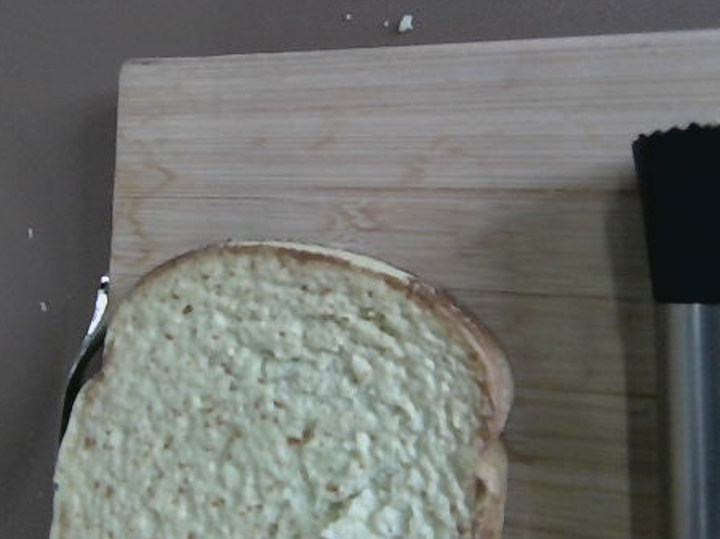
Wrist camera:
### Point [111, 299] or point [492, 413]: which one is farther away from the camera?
point [111, 299]

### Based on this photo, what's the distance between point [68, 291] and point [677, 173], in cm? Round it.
18 cm

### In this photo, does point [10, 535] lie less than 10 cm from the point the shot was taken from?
no

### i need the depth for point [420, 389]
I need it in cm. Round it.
16 cm

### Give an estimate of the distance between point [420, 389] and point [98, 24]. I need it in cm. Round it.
16 cm

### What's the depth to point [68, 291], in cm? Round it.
23 cm

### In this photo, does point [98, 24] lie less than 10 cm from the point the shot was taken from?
no

